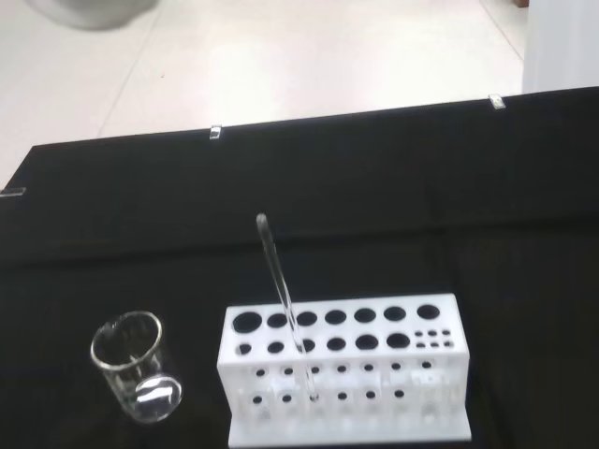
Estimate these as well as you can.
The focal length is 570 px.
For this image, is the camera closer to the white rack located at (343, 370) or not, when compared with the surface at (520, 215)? Yes.
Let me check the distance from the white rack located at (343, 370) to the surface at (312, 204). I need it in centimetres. Approximately 33.8 cm.
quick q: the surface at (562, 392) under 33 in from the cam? Yes.
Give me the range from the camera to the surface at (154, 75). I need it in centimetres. Approximately 310.9 cm.
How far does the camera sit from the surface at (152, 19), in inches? Approximately 149.5 in.
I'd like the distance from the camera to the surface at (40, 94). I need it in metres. Approximately 3.027 m.
